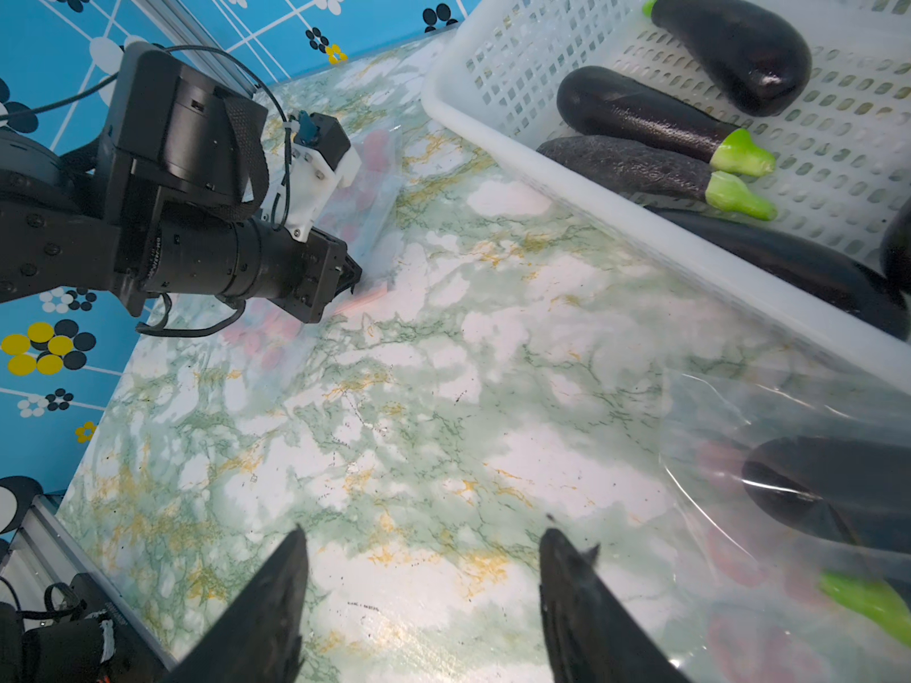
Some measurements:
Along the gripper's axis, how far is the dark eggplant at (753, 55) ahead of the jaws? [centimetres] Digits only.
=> 23.6
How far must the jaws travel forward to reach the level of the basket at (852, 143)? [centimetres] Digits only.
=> 20.5
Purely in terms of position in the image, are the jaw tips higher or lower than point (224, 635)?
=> higher
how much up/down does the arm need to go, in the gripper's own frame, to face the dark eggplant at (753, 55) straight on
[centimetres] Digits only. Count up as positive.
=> 12.9
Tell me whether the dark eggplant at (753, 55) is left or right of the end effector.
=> right
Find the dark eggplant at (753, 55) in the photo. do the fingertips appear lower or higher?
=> lower
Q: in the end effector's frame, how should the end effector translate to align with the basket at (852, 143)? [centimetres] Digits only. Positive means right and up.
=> [27.6, 8.2]
